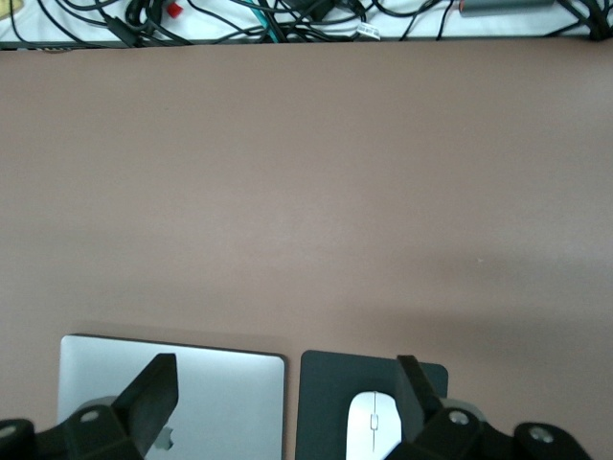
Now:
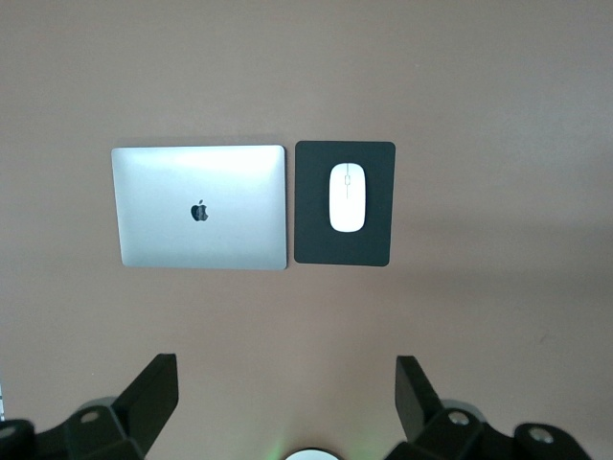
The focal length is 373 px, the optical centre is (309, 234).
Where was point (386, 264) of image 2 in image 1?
out of view
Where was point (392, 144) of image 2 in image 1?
[442, 368]
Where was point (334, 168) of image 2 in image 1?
[356, 398]
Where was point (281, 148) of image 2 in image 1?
[280, 360]
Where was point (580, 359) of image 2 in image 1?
out of view
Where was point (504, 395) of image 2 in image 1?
out of view
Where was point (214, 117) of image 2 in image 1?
[194, 307]
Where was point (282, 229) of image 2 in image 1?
out of view
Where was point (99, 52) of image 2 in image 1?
[66, 215]
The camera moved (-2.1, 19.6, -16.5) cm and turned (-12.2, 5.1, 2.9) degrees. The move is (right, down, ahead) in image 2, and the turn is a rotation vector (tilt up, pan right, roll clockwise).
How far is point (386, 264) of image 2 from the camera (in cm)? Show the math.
Same point in image 1: out of view, so can't triangulate
Depth ≈ 63.7 cm
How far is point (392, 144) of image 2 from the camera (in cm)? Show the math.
Same point in image 1: (442, 368)
Lens distortion: small
Corrected for the turn = (442, 368) rotated by (12.2, -5.1, -2.9) degrees = (404, 276)
Disparity in y = 276 - 144 = 132 px
Pixels from centre = 276 - 234 = 42 px
Depth = (focal length · move down - pixels from centre · move ahead) / disparity = (373 · 19.6 - 42 · (-16.5)) / 132 = (7310.8 - (-693)) / 132 = 8003.8 / 132 = 60.6 cm
